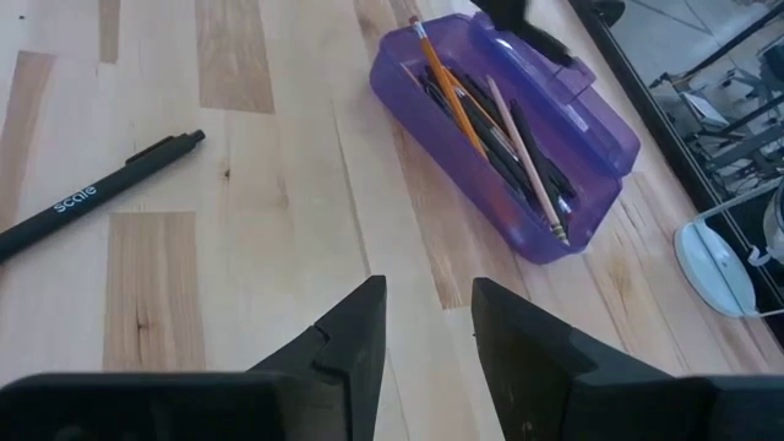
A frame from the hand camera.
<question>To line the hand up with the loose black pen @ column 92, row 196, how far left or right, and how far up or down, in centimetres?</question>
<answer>15.5 cm left and 0.1 cm up, roughly.</answer>
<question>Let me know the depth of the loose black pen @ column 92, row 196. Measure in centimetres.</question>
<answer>18.9 cm from the camera.</answer>
